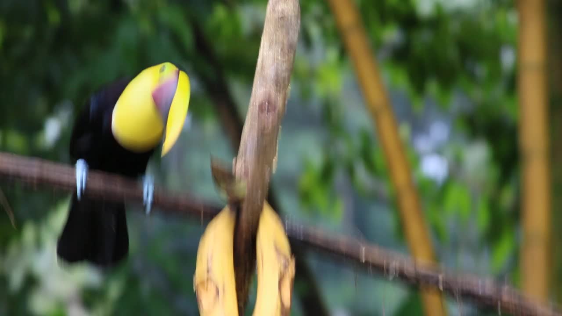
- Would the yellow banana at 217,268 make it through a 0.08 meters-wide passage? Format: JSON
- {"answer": true}
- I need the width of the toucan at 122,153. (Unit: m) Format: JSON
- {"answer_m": 0.14}
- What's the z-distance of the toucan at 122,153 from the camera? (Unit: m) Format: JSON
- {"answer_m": 1.62}
